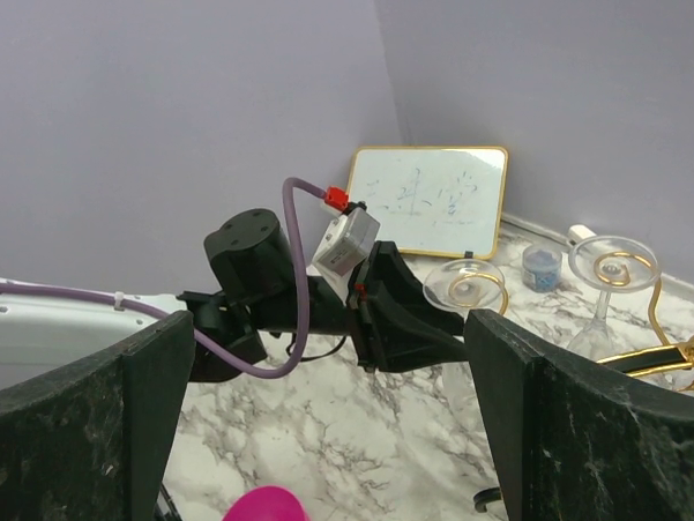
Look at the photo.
which one is more distant the spot at x=397, y=344 or the spot at x=202, y=436
Answer:
the spot at x=202, y=436
How far is the spot at x=479, y=296 from the spot at x=425, y=326?
Answer:
about 5.4 centimeters
Between the spot at x=301, y=233 and the spot at x=114, y=373, what's the distance?
Answer:
about 82.3 centimeters
For the log: distance between the spot at x=383, y=148 and the spot at x=397, y=344?
Answer:
about 59.7 centimeters
Which is farther away in this picture, the spot at x=425, y=326 or the spot at x=301, y=233?
Answer:
the spot at x=301, y=233
The spot at x=479, y=296: more than 70 centimeters from the lens or not?
Answer:
no
